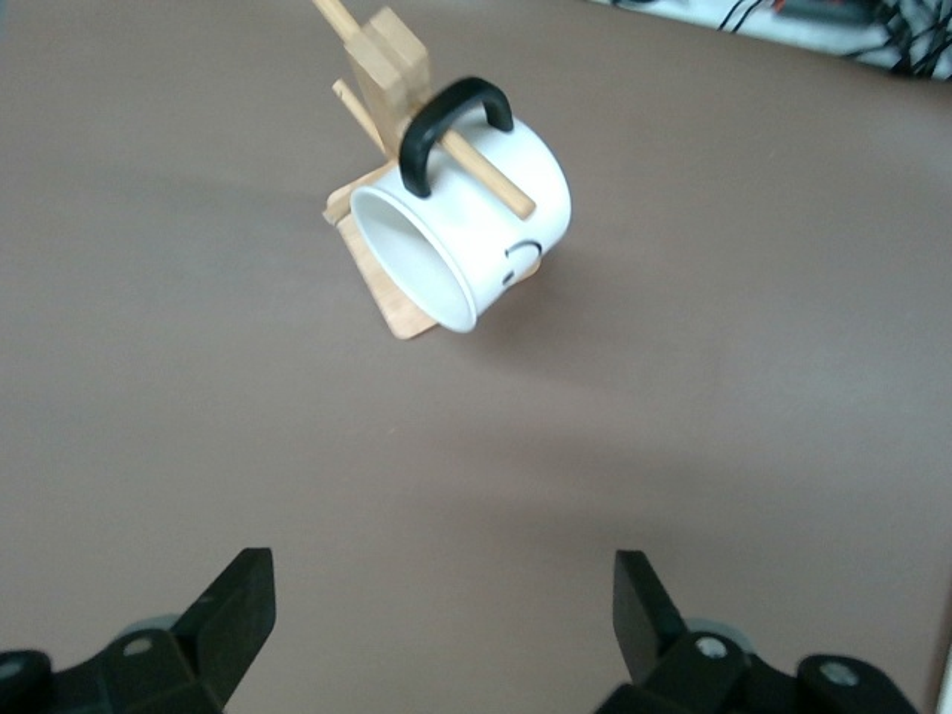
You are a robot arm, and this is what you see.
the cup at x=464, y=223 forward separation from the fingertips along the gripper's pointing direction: 12 centimetres.
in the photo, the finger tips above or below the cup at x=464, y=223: Below.
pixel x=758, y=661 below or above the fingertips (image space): Below.
